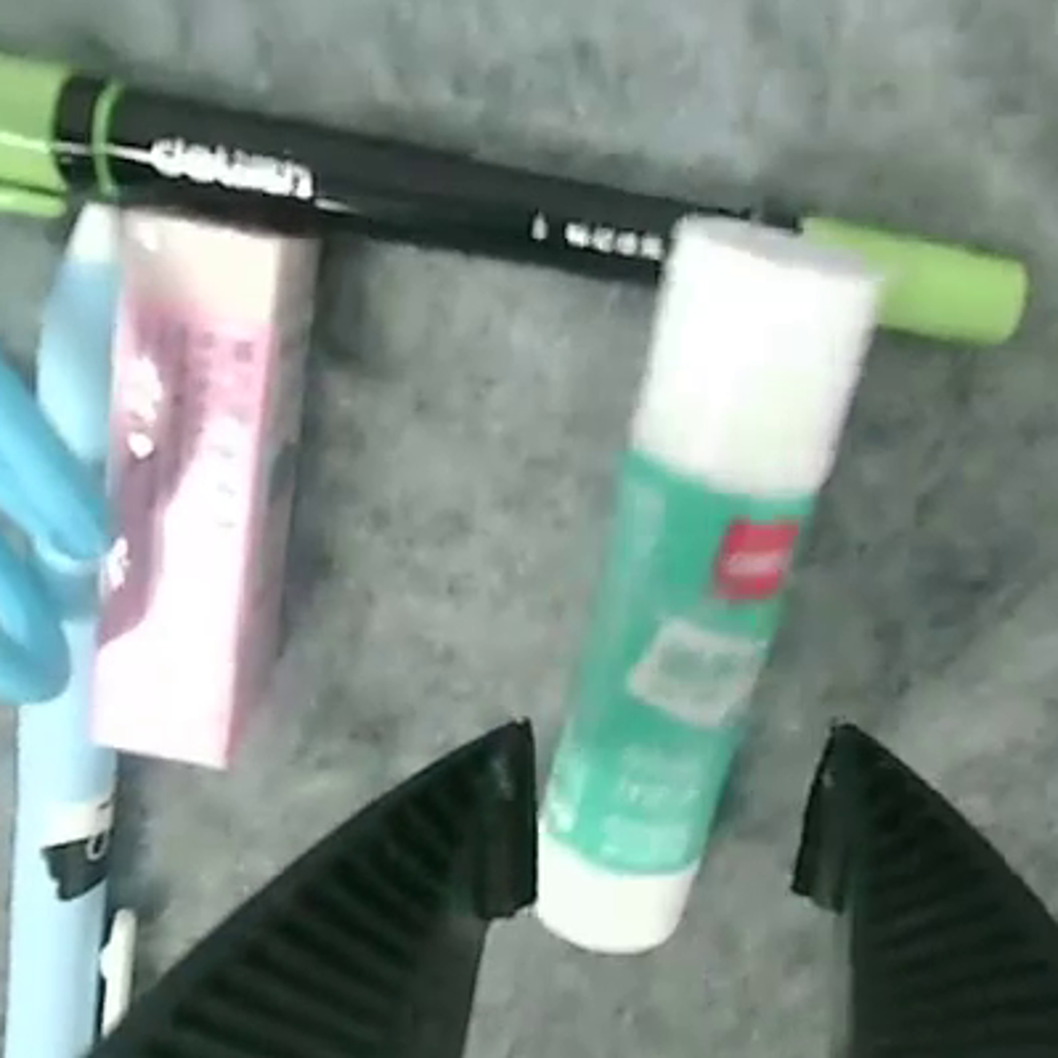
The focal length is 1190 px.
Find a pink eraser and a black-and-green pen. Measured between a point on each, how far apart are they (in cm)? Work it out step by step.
Pink eraser: pixel (202, 486), depth ≈ 13.8 cm
Black-and-green pen: pixel (441, 194), depth ≈ 13.2 cm
Gap across the image ≈ 4.3 cm
Depth gap = 13.8 − 13.2 = 0.6 cm
Total distance = √(gap across the image² + depth gap²) = √(4.3² + 0.6²) = 4.3 cm
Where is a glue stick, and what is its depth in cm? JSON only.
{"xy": [704, 582], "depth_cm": 12.5}
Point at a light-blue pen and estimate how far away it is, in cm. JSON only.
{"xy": [54, 926], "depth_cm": 16.6}
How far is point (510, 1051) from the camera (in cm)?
17.8
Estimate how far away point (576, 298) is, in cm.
14.7
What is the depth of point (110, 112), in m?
0.129
